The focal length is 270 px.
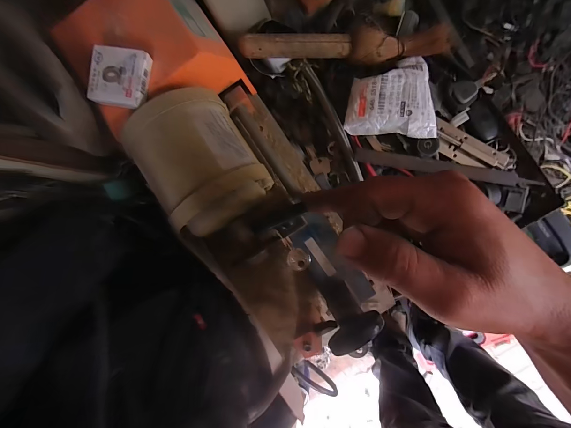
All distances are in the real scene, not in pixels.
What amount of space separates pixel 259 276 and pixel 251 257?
7.5 cm

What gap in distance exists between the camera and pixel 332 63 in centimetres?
33.8

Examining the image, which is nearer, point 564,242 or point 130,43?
point 130,43

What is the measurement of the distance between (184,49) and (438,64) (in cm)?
29.6

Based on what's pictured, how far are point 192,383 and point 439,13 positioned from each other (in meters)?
1.075

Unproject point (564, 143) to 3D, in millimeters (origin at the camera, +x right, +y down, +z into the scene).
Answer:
(804, -205, 792)

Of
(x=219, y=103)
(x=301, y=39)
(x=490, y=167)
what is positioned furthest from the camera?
(x=490, y=167)

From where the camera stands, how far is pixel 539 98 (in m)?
0.777

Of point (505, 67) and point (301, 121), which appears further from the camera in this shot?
point (505, 67)

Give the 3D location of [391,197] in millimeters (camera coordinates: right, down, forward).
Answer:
(53, -8, 138)

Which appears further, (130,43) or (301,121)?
(301,121)

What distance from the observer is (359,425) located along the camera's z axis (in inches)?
47.91

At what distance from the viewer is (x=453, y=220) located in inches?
4.93

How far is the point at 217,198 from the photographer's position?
0.230m

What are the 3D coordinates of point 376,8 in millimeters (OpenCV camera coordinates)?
(116, -262, 351)

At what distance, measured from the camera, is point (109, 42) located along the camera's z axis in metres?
0.248

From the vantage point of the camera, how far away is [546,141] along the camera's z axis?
0.795 m

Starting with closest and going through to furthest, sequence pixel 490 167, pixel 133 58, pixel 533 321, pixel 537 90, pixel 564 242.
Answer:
1. pixel 533 321
2. pixel 133 58
3. pixel 490 167
4. pixel 564 242
5. pixel 537 90

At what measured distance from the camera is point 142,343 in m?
0.189

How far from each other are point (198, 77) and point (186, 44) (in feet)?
0.098

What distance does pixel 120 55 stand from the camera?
233 mm

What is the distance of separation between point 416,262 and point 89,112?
294mm

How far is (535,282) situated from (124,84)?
30.9cm
